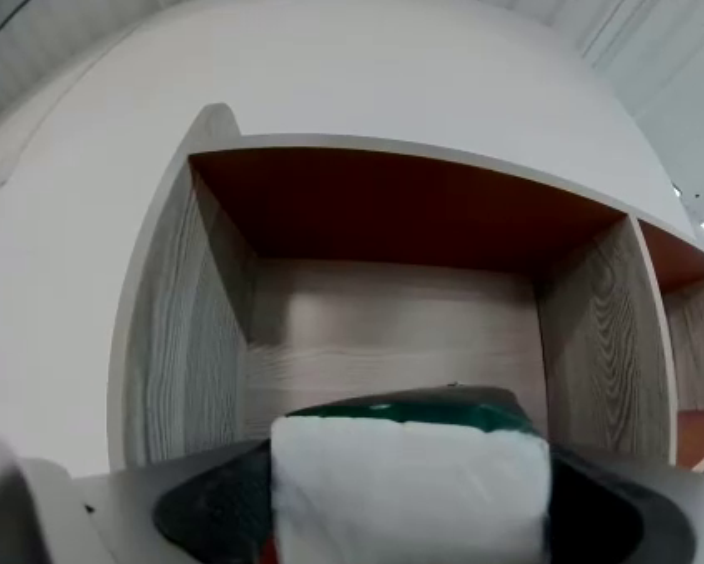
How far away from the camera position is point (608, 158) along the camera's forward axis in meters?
0.354

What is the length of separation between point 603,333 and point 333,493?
0.734ft

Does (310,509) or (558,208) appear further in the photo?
(558,208)

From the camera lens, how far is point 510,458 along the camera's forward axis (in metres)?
0.047

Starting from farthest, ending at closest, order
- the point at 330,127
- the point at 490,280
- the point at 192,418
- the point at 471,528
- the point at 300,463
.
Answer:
the point at 330,127 → the point at 490,280 → the point at 192,418 → the point at 300,463 → the point at 471,528

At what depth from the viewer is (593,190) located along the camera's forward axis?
0.416 ft

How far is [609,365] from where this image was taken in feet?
0.411

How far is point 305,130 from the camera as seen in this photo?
1.094 ft

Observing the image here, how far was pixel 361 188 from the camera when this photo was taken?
15.8 cm

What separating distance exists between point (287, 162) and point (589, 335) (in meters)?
0.261

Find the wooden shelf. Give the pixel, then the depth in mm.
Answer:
(365, 335), 225 mm

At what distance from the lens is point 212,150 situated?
132mm

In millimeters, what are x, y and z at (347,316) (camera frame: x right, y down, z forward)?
(-5, 32, 231)

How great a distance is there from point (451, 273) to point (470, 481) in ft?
0.714

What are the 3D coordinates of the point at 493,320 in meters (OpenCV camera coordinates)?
(0.142, 0.036, 0.225)

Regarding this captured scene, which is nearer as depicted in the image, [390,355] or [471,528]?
[471,528]

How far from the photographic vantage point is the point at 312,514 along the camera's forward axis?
60 millimetres

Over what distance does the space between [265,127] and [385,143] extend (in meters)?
0.290
